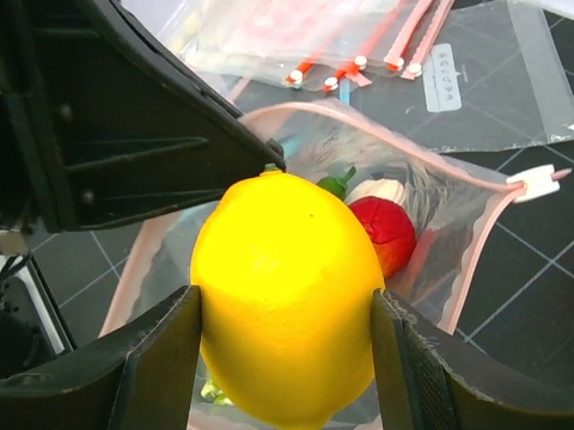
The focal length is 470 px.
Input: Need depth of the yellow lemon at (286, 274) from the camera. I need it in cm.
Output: 13.1 cm
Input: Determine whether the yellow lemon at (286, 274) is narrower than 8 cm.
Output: yes
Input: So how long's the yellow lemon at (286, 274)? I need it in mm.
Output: 77 mm
